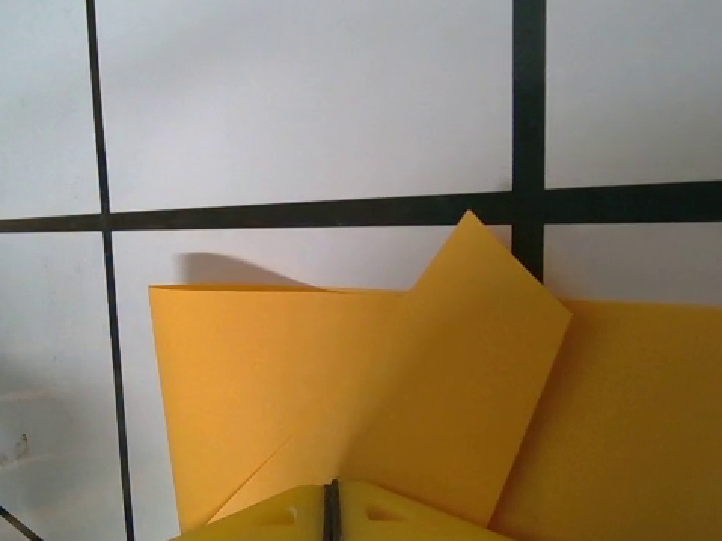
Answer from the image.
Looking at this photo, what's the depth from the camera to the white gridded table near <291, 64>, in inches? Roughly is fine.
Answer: 4 inches
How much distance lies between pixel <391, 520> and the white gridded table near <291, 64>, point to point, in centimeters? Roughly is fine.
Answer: 7 centimeters
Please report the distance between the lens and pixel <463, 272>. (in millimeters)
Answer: 76 millimeters
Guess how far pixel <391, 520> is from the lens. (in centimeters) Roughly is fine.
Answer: 8 centimeters
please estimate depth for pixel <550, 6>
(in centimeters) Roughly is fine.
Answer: 7 centimeters
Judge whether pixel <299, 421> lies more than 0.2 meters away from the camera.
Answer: Nope
